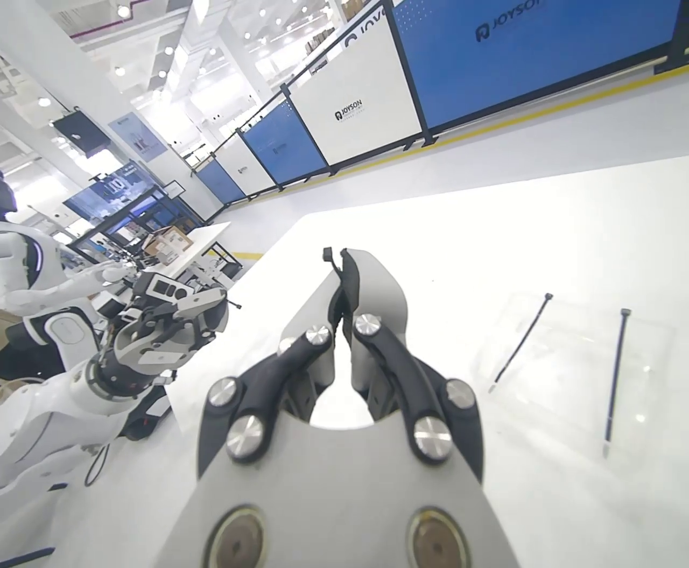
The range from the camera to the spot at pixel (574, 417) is 18.2 cm.
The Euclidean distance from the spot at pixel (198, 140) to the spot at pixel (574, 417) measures 696.3 cm.
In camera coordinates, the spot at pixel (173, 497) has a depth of 112.4 cm.
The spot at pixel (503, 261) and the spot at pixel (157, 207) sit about 520.6 cm from each other.
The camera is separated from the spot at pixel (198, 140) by 534.9 cm.
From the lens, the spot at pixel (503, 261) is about 30.4 cm away.
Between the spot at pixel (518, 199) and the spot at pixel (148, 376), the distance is 54.6 cm.
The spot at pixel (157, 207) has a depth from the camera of 406.1 cm.
